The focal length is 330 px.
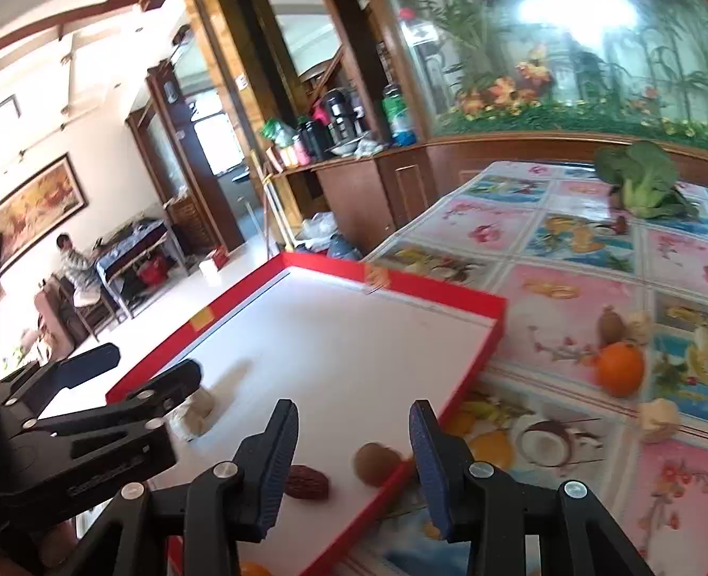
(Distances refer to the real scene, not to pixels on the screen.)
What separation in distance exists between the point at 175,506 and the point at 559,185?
0.59m

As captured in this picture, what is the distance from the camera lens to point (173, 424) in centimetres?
19.4

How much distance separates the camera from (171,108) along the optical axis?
277.9 centimetres

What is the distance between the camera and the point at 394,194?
150.5cm

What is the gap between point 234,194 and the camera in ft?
14.14

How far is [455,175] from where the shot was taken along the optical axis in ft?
4.52

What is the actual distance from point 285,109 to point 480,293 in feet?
6.97

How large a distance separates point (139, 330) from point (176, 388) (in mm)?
3079

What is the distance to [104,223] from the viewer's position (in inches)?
140.72

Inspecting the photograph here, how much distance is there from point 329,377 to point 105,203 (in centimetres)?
501.6

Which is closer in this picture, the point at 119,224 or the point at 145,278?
the point at 145,278

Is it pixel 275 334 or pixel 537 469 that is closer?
pixel 537 469

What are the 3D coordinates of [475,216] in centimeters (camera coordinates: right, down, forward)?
(16.2, -9.8, 41.1)

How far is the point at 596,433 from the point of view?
132mm

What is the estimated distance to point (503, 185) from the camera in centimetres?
49.0

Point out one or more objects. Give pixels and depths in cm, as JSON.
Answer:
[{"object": "wrinkled red date", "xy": [307, 483], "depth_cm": 14.6}, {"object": "floral worktop", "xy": [569, 293], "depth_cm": 23.6}]

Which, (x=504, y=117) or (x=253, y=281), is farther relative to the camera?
(x=504, y=117)

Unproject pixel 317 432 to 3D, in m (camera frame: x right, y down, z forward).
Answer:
(-0.023, 0.090, 0.190)
